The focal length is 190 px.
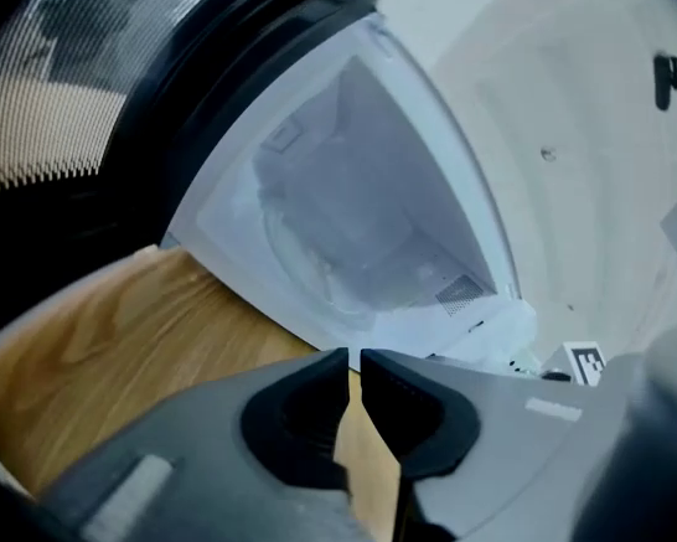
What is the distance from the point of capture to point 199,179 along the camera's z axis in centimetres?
10.0

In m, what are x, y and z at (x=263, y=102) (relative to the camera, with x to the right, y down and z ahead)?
(-0.046, -0.096, 0.081)

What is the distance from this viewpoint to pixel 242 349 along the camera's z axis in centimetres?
13.9

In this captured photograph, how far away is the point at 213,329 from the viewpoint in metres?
0.129

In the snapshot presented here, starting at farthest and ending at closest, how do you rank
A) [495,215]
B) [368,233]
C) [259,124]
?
1. [368,233]
2. [495,215]
3. [259,124]

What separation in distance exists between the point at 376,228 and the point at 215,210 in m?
0.300

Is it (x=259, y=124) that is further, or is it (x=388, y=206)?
(x=388, y=206)

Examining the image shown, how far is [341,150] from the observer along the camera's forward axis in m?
0.306

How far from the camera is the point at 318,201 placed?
0.354 meters

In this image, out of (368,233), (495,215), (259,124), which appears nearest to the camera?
(259,124)

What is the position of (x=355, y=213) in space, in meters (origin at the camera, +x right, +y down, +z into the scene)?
(0.033, -0.115, 0.361)

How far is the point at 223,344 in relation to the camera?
129mm

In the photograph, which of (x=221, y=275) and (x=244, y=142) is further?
(x=221, y=275)

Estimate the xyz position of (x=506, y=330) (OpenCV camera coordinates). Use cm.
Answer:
(20.9, 8.0, 17.9)

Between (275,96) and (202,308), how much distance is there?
15.6cm

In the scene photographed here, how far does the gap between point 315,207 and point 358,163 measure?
12.1 cm

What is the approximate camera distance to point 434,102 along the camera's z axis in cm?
9.1

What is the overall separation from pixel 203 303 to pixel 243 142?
0.122 meters

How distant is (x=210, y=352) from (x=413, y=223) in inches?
14.40

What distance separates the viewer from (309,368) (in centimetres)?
8.3

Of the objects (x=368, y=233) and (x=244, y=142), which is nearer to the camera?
(x=244, y=142)

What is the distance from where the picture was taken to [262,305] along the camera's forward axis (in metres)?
0.158

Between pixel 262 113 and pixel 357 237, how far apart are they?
306 mm
